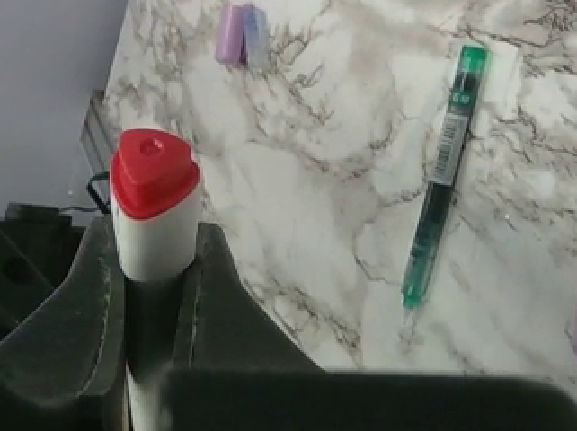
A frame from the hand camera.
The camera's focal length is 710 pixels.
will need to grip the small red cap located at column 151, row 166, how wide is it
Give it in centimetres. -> 1.2 cm
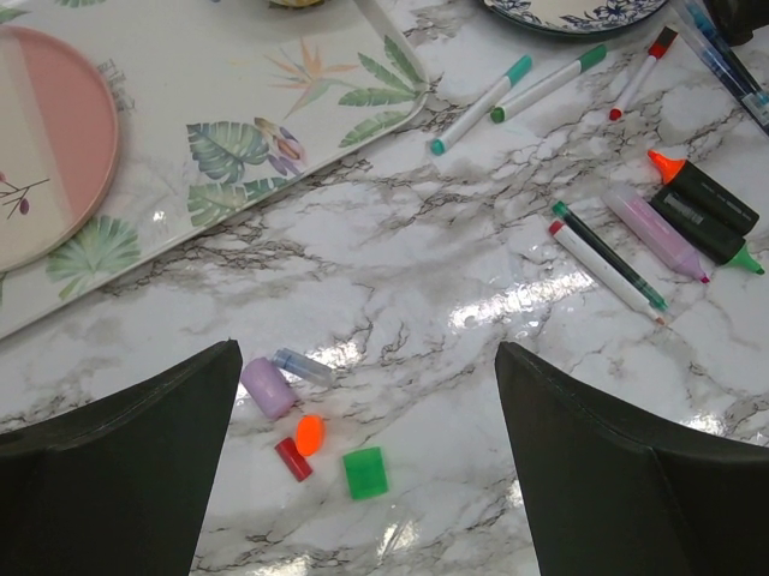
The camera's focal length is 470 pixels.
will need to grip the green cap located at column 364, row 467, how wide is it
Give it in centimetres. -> 2.6 cm
